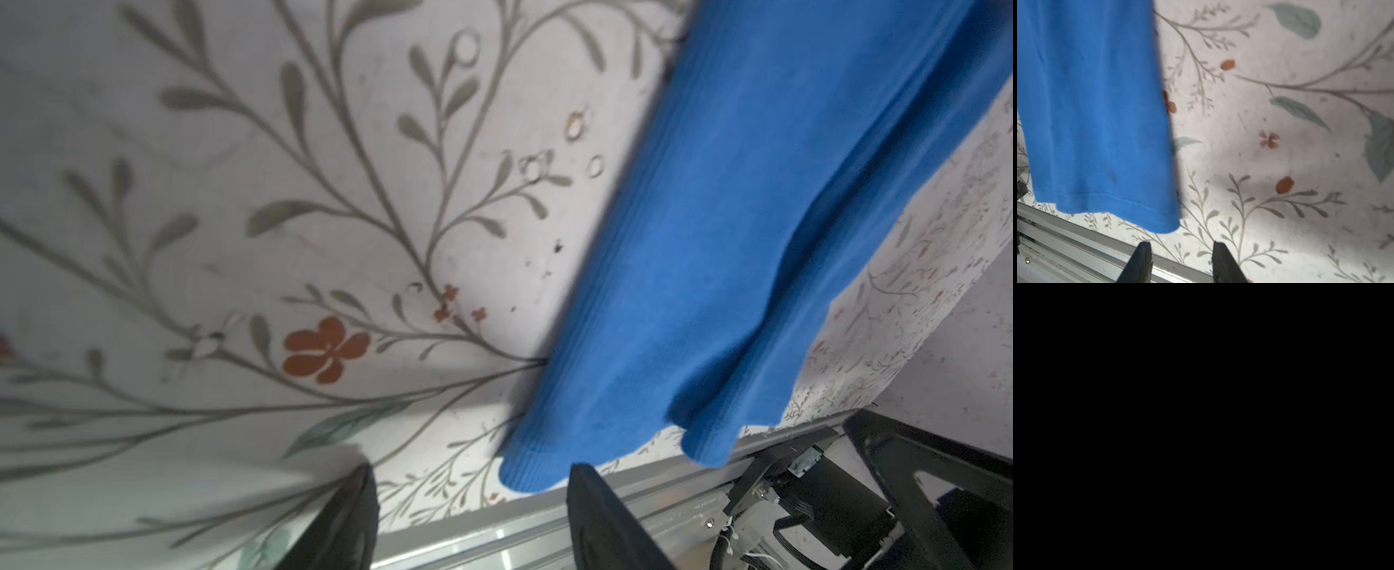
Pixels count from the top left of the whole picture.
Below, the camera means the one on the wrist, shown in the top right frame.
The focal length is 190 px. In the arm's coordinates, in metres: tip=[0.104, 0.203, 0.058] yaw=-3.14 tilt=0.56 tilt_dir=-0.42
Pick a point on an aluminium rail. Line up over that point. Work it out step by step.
Aluminium rail: pixel (1075, 245)
Where the gripper would land: (1213, 207)
Offset right in the picture ≈ -0.168 m
Offset up in the picture ≈ -0.095 m
Picture right, in the arm's axes = (cos(yaw), sin(yaw)) = (cos(-3.14), sin(-3.14)) = (-1.000, -0.002)
Picture up, in the arm's axes = (-sin(yaw), cos(yaw)) = (0.002, -1.000)
Move = offset right × picture right + offset up × picture up = -0.168 × (-1.000, -0.002) + (-0.095) × (0.002, -1.000) = (0.168, 0.095) m
Goal = tip + move = (0.104, 0.203) + (0.168, 0.095) = (0.272, 0.298) m
Length of the move = √(0.168² + 0.095²) = 0.193 m
Already lined up (within 0.02 m)? 0.193 ≥ 0.02, so no
